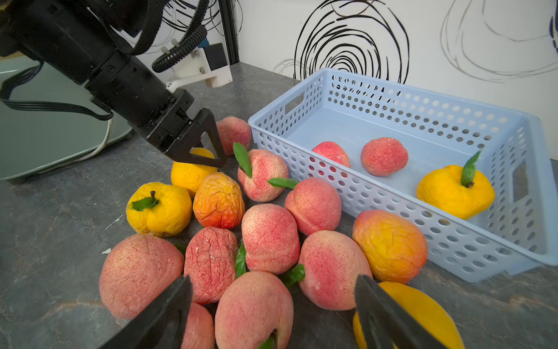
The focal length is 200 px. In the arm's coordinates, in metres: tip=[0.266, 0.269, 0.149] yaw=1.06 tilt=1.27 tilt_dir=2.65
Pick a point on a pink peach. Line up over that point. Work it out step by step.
Pink peach: at (253, 307)
Spot straight below the gripper: (281, 325)
Gap right in the image: about -0.021 m
Gap up in the image: about 0.008 m
Image right, in the arm's axes = (cos(yaw), sin(yaw)) = (cos(1.06), sin(1.06)) = (0.489, 0.872)
Image up, in the arm's axes = (-sin(yaw), cos(yaw)) = (-0.872, 0.489)
Move = gap right * image right + gap up * image up = -0.021 * (0.489, 0.872) + 0.008 * (-0.872, 0.489) = (-0.017, -0.014) m
New position = tip + move = (0.266, 0.269) + (-0.017, -0.014) = (0.249, 0.255) m
Distance to move = sqrt((-0.017)^2 + (-0.014)^2) = 0.022 m
Lined up already (within 0.02 m)? 0.022 >= 0.02, so no
